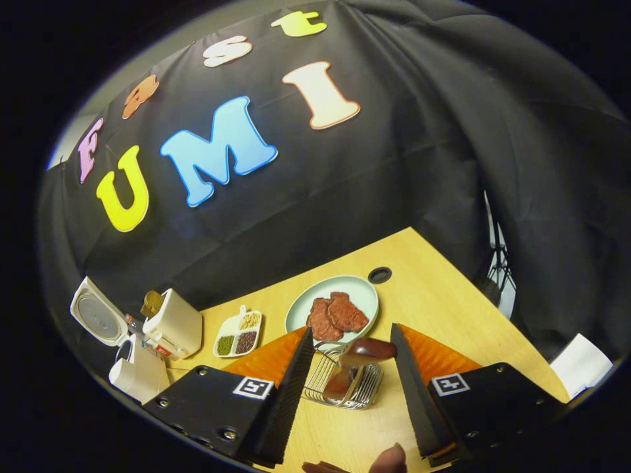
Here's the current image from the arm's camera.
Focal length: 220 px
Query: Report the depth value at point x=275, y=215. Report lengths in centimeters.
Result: It's about 66.5 cm away.
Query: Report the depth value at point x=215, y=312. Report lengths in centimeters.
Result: It's about 66.5 cm away.
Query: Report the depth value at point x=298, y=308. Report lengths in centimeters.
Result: It's about 46.4 cm away.
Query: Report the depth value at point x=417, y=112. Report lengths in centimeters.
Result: It's about 49.7 cm away.
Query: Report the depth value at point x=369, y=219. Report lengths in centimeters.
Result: It's about 67.0 cm away.
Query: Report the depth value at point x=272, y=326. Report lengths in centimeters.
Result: It's about 46.6 cm away.
